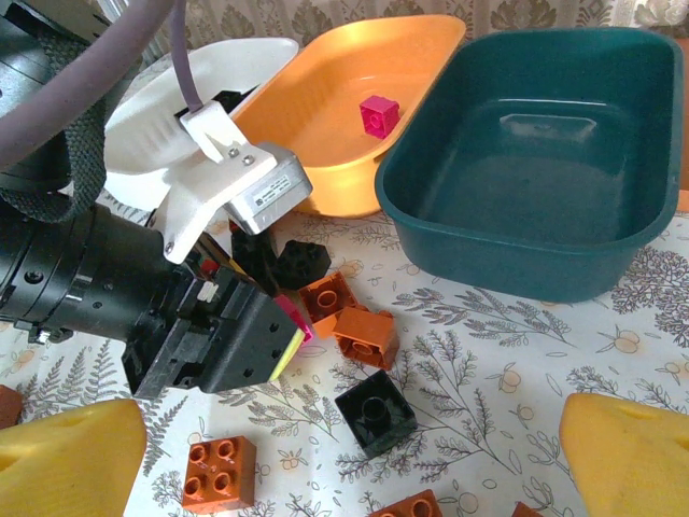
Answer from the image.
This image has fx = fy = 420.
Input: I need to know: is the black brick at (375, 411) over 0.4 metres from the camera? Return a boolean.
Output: False
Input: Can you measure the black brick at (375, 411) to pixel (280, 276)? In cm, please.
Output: I get 12.4 centimetres.
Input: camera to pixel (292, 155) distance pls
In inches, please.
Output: Somewhere near 8.0 inches.
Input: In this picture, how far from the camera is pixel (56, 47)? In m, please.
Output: About 0.119 metres.
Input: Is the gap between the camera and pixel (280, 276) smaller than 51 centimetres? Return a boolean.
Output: True
